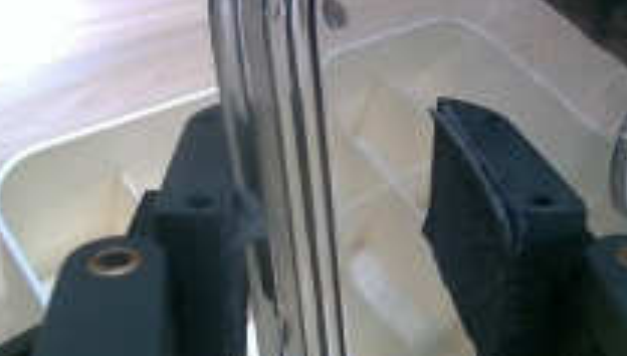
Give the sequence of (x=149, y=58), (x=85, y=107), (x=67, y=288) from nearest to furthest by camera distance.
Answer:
(x=67, y=288), (x=85, y=107), (x=149, y=58)

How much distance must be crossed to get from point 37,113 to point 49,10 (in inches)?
3.55

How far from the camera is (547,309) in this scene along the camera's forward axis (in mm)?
77

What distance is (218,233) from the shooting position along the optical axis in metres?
0.076

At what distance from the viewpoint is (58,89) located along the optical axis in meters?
0.358

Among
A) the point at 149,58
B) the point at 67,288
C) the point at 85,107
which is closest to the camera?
the point at 67,288

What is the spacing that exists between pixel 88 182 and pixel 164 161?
0.038m

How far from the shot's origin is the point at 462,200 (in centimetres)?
8.7

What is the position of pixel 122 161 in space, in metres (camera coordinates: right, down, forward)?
(-0.080, -0.007, 0.268)

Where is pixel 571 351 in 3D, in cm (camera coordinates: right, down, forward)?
(2.8, 1.9, 7.5)

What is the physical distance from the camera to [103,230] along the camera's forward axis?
292 millimetres

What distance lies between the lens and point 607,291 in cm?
6.6

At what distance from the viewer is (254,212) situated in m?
0.087

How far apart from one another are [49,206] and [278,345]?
0.191m

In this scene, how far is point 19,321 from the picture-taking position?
0.251 m

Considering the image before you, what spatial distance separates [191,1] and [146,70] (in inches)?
3.28

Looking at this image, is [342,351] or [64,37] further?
[64,37]

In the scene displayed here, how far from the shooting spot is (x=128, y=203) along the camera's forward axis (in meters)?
0.274

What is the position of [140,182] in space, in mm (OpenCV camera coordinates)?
(-77, 2, 286)

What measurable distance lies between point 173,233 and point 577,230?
45 mm

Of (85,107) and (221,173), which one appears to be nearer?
(221,173)

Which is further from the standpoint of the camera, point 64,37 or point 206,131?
point 64,37
